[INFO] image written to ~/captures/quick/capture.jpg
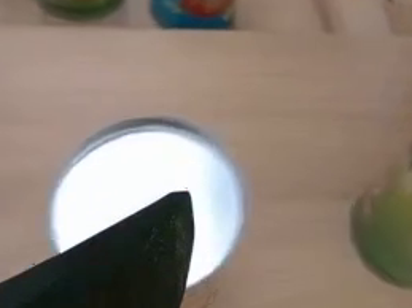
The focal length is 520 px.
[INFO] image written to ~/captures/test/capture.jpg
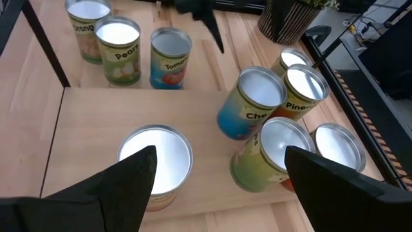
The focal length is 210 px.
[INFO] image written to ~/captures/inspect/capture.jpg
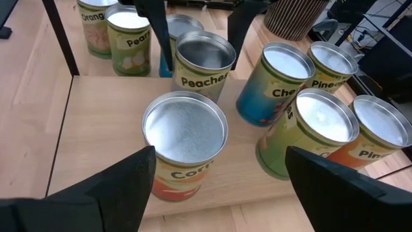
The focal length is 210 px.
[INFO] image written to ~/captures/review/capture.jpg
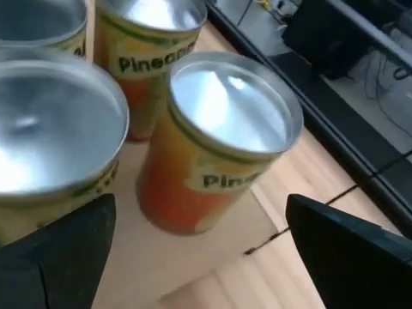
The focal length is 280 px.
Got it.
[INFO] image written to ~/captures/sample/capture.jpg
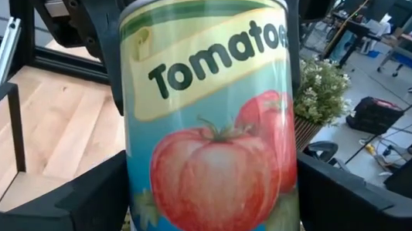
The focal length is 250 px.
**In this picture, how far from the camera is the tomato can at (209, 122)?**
7.5 cm from the camera.

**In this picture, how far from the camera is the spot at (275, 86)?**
It's roughly 8.2 cm from the lens.

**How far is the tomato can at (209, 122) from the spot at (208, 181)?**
Close to 1.7 cm.

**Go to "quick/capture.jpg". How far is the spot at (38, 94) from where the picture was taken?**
The camera is 32.1 cm from the spot at (38, 94).

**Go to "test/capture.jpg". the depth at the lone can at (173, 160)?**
That's 19.7 cm.

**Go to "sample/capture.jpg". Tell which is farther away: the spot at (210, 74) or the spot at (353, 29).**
The spot at (353, 29) is farther.

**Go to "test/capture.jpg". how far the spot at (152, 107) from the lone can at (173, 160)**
Around 15.7 cm.

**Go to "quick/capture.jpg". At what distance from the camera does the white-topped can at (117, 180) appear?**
Its depth is about 19.9 cm.

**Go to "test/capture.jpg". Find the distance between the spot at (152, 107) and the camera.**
The depth is 33.3 cm.

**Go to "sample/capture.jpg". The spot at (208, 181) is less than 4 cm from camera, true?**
no

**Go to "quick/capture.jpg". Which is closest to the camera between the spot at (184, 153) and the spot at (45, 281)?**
Looks like the spot at (45, 281).

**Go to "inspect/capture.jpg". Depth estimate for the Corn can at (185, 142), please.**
Depth: 16.1 cm.

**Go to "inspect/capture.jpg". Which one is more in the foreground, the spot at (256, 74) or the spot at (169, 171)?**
Going with the spot at (169, 171).

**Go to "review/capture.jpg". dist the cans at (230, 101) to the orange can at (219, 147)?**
Estimated: 2.9 cm.

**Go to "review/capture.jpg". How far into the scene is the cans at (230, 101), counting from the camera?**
Maybe 13.3 cm.

